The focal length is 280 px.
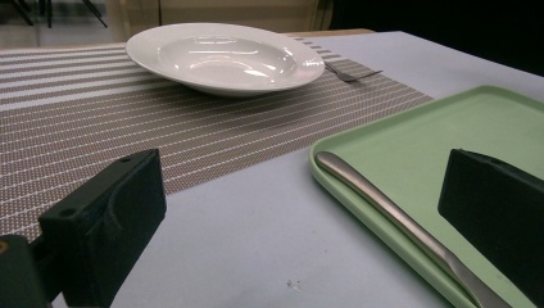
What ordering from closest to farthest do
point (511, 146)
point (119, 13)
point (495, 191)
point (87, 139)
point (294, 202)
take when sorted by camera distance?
1. point (495, 191)
2. point (294, 202)
3. point (87, 139)
4. point (511, 146)
5. point (119, 13)

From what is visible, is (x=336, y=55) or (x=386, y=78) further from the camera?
(x=336, y=55)

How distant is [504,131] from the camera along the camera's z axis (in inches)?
12.13

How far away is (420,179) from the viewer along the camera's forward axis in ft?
0.721

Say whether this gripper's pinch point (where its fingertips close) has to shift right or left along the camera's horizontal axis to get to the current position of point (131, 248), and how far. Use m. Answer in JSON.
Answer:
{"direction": "left", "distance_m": 0.046}

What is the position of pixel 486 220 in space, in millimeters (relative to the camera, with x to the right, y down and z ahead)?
(62, 19, 80)

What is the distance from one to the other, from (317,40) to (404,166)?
1.216ft

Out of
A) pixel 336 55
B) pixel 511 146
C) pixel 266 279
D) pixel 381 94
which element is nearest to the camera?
pixel 266 279

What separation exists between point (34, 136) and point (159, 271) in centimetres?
15.4

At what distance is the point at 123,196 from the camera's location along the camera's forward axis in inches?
2.68

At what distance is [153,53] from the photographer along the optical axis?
0.959 ft

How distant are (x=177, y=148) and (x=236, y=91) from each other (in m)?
0.079

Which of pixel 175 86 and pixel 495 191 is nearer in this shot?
pixel 495 191

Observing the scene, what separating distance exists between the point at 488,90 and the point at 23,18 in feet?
11.110

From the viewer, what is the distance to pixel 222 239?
0.157 m

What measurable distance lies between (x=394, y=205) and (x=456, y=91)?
317 mm

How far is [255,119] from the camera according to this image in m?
0.262

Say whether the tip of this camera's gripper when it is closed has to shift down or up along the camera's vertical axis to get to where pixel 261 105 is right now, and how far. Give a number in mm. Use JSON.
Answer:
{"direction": "up", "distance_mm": 57}

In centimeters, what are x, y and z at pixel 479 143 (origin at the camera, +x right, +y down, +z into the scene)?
(21.0, -1.1, 27.9)

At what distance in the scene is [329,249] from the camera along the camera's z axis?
0.161 metres

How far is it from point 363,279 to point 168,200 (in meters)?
0.122

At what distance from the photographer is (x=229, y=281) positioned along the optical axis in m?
0.138

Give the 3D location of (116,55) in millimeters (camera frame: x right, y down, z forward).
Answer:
(-193, -122, 342)

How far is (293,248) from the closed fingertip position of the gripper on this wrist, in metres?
0.064

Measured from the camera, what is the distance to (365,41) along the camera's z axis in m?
0.567

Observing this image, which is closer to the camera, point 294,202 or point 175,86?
point 294,202

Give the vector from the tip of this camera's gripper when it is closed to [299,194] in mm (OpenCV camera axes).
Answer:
(10, 20, 80)
